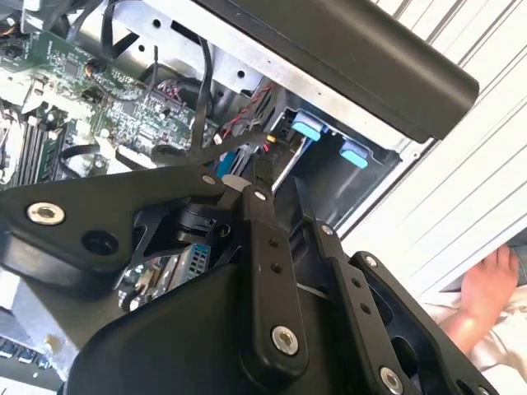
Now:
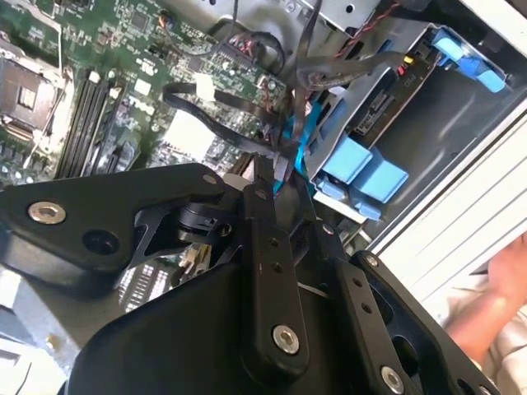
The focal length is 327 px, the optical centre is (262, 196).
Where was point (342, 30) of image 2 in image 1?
[238, 92]
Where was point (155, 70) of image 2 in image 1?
[92, 112]
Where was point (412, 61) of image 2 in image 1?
[274, 140]
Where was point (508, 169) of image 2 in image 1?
[457, 202]
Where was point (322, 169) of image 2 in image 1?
hidden
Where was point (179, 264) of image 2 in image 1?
[136, 286]
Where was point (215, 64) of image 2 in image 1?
[148, 107]
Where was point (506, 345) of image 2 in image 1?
[477, 362]
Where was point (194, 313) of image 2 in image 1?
on the gripper
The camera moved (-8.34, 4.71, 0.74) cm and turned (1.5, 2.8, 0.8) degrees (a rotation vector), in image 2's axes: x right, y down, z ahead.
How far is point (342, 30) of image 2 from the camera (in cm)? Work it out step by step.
Same point in image 1: (238, 92)
Lens distortion: small
With the camera's turn undone = (238, 92) rotated by (-1.5, -2.8, -0.8) degrees = (221, 101)
Parallax in x = 221 − 342 = -121 px
Pixels from centre = 221 − 262 = -41 px
Depth = (focal length × move right − pixels from centre × move ahead) / parallax = (327 × (-8.34) − (-41) × 0.74) / (-121) = (-2727.18 − (-30.34)) / (-121) = -2696.84 / (-121) = 22.3 cm
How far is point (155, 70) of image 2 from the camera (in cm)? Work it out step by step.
Same point in image 1: (92, 112)
Lens distortion: small
With the camera's turn undone = (92, 112) rotated by (-1.5, -2.8, -0.8) degrees = (71, 121)
Parallax in x = 71 − 155 = -84 px
Pixels from centre = 71 − 262 = -191 px
Depth = (focal length × move right − pixels from centre × move ahead) / parallax = (327 × (-8.34) − (-191) × 0.74) / (-84) = (-2727.18 − (-141.34)) / (-84) = -2585.84 / (-84) = 30.8 cm
